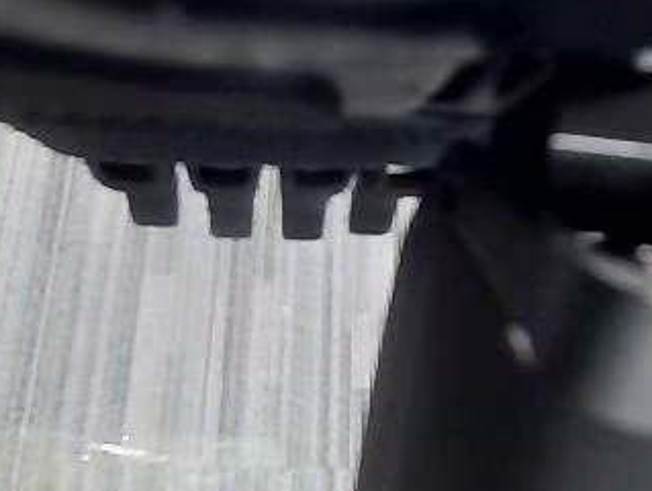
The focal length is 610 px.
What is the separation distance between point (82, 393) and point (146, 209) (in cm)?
48.1

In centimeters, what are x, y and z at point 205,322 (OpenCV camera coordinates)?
(-12.1, 7.7, 59.6)

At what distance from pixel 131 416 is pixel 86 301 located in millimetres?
117

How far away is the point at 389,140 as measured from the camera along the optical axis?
0.06 meters

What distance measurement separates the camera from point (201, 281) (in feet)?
1.99

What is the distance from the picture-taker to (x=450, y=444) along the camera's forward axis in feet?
0.17

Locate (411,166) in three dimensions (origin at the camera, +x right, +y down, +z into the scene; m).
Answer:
(0.009, -0.008, 0.064)

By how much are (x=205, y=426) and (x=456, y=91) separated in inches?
22.16

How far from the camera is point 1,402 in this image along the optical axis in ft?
1.73

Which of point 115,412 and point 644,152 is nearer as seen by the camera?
point 644,152

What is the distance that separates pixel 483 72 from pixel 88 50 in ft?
0.10

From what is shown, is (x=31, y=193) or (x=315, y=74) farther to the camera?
(x=31, y=193)

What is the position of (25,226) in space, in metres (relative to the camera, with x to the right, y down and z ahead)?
(-0.290, -0.018, 0.575)

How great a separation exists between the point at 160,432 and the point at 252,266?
18.6 cm

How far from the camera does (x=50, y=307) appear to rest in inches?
22.08

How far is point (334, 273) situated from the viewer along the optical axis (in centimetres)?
64.7

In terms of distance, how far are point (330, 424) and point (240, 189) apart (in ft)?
1.77

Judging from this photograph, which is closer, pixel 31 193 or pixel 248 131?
pixel 248 131

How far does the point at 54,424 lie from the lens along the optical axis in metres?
0.53

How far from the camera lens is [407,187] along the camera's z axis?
0.07 metres

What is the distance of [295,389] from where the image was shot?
0.60 metres
